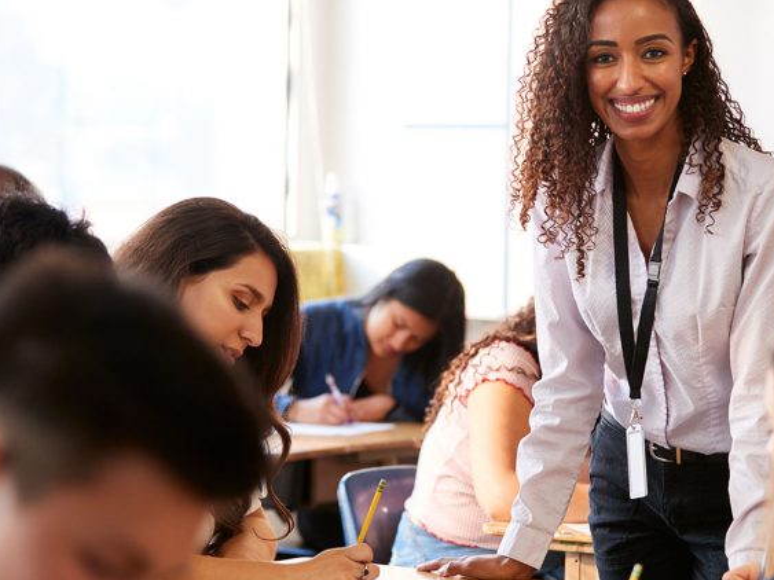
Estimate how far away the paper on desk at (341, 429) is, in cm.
524.2
